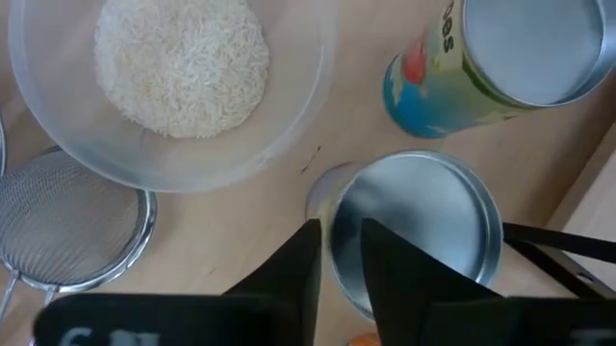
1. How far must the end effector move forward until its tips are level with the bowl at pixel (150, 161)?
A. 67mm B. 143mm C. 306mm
A. 67mm
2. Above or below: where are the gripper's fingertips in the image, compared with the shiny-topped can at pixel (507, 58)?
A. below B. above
A. below
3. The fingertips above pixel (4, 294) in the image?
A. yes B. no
A. yes
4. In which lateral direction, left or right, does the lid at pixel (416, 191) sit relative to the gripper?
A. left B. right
B. right
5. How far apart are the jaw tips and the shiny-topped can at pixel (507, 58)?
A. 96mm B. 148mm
A. 96mm
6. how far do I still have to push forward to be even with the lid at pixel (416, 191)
18mm
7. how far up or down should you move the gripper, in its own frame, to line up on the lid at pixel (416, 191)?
7mm up
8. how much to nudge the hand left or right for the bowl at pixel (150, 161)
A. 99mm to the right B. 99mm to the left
B. 99mm to the left
